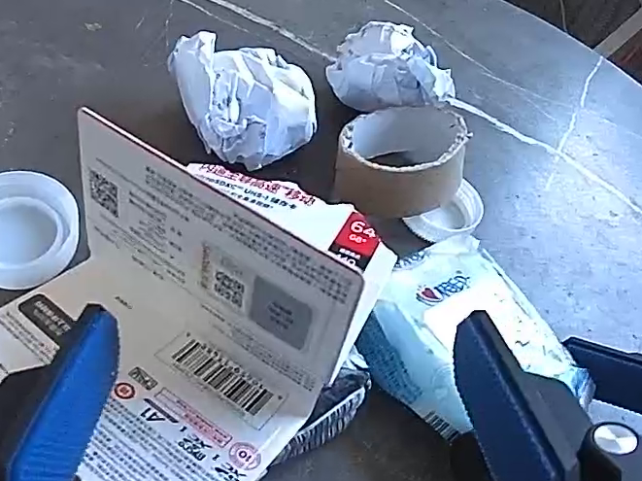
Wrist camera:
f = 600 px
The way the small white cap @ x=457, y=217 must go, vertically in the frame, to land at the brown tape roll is up.
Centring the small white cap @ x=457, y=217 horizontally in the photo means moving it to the left.
